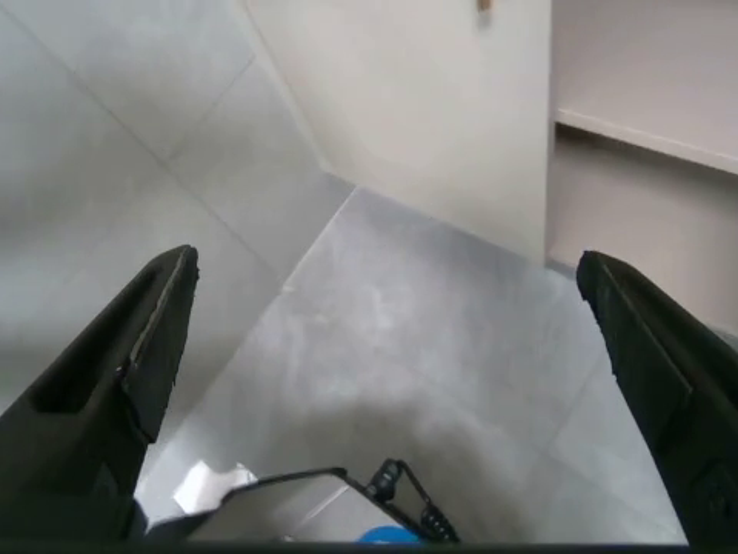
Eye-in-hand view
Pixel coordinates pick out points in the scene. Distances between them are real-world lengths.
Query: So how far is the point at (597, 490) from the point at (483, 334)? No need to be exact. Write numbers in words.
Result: eleven inches
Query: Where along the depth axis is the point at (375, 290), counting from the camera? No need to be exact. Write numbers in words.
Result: thirty-eight inches
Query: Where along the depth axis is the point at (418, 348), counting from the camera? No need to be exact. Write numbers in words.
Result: thirty-five inches
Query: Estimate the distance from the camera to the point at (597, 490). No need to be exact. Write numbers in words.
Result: twenty-nine inches
